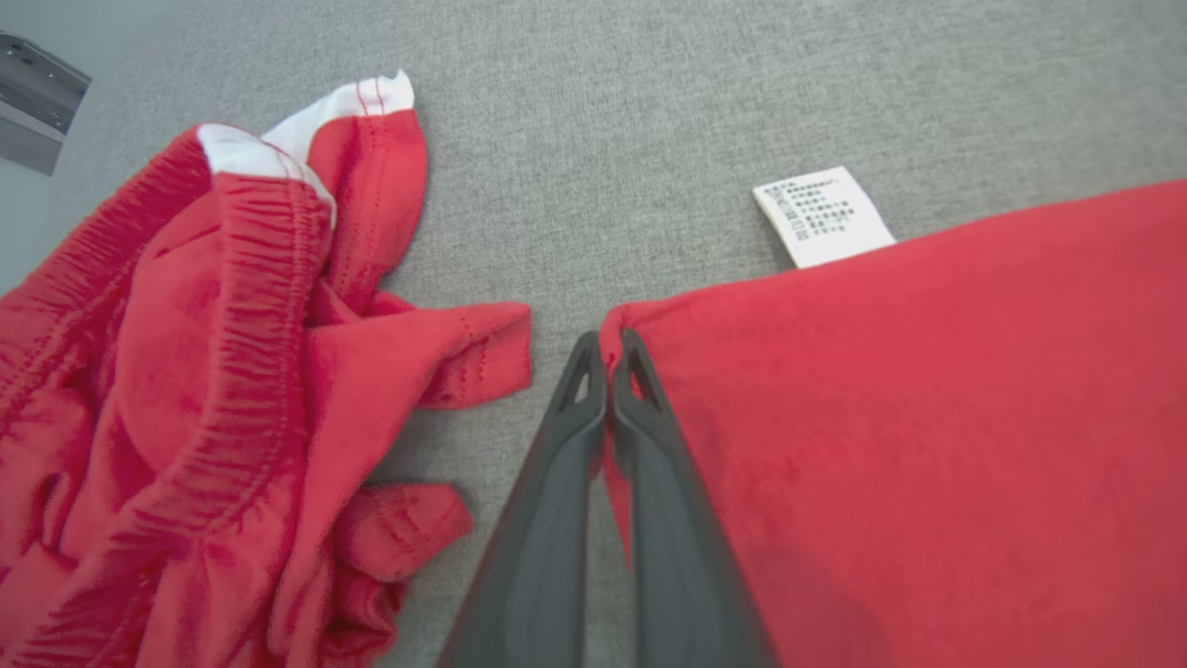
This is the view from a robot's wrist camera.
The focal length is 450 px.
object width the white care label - 2.7 centimeters.
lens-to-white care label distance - 11.8 centimeters.
